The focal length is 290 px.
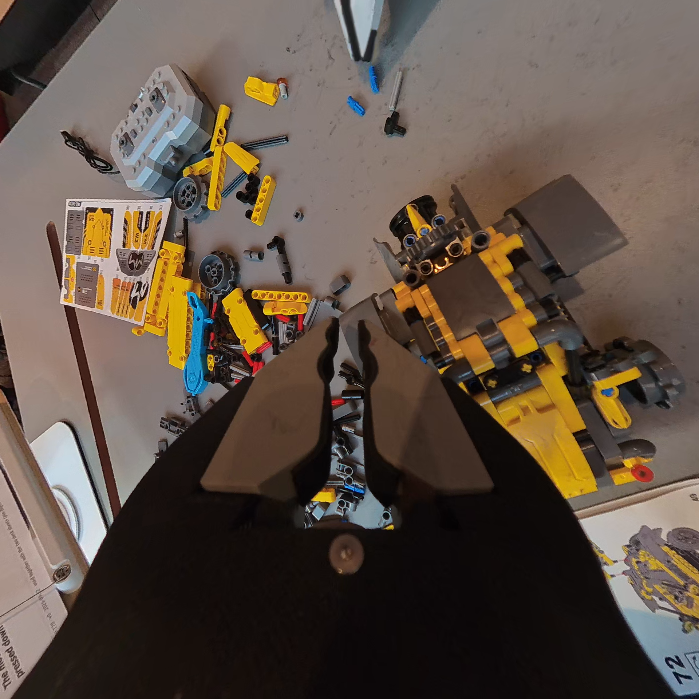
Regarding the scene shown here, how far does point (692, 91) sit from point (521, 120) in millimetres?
79

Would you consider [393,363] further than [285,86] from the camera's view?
No

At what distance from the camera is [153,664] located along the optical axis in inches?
1.54

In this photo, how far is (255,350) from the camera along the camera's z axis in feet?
0.848

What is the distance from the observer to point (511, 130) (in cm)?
18.6

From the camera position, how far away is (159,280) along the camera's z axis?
28.1 cm

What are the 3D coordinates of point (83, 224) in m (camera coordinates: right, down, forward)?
(-0.314, -0.148, 0.347)

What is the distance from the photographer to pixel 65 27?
349 millimetres

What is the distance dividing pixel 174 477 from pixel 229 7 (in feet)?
1.282

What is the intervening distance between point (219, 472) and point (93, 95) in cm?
48.9

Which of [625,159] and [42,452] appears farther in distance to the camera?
[42,452]

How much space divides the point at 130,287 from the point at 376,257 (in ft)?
0.880

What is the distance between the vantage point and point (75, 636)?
0.044 m

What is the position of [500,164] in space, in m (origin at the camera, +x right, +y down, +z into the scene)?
(0.098, -0.119, 0.189)

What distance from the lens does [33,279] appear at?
393 mm

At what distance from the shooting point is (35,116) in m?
0.375

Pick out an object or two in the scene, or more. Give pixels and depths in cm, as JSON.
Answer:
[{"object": "light grey axle", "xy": [395, 89], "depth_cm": 20.7}, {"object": "grey battery box", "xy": [158, 125], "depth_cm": 25.0}, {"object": "open instruction booklet", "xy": [650, 560], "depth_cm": 16.8}, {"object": "sticker sheet", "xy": [113, 257], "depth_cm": 33.0}]

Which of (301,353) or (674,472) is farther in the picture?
(674,472)
